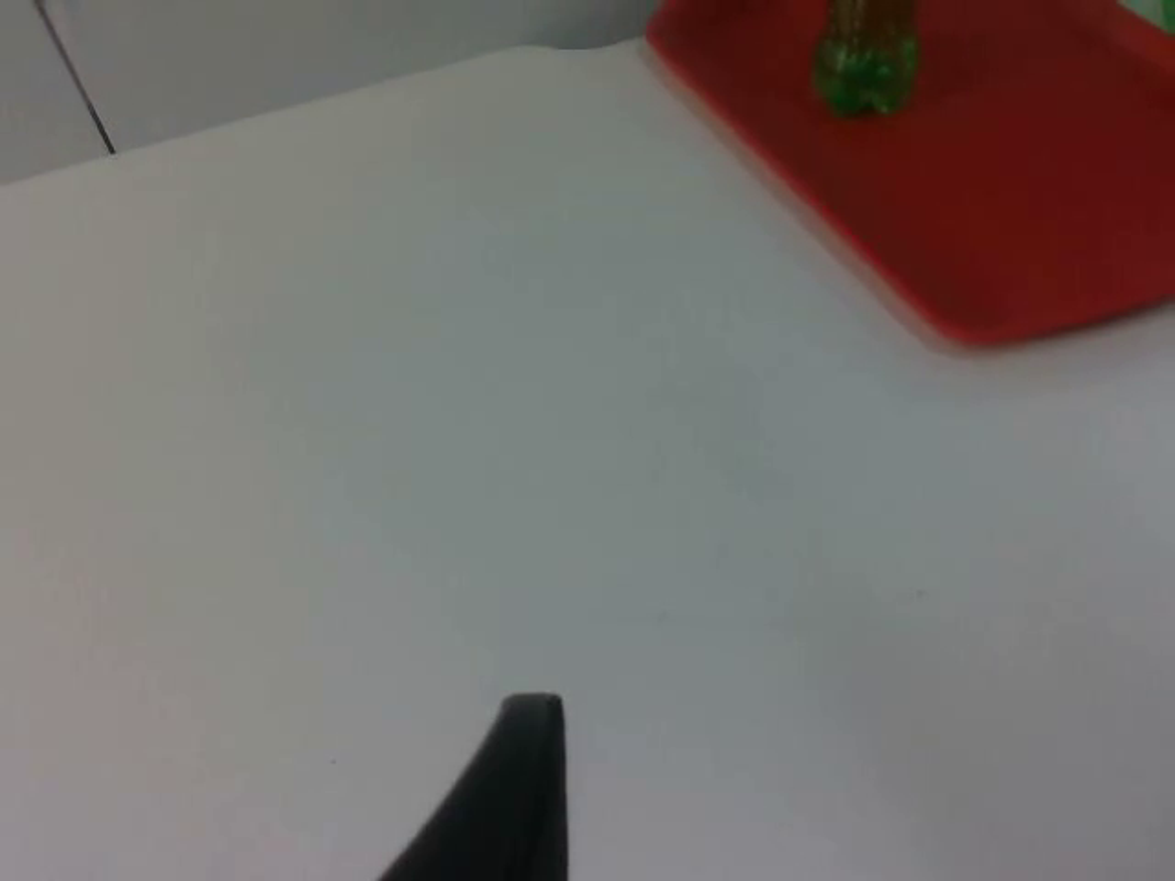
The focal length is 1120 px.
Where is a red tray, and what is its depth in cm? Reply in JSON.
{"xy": [1010, 200], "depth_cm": 59.5}
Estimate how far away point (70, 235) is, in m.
0.654
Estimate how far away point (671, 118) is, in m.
0.676
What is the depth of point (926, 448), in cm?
49.6
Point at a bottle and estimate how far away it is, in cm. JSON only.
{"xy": [867, 54], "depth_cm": 62.8}
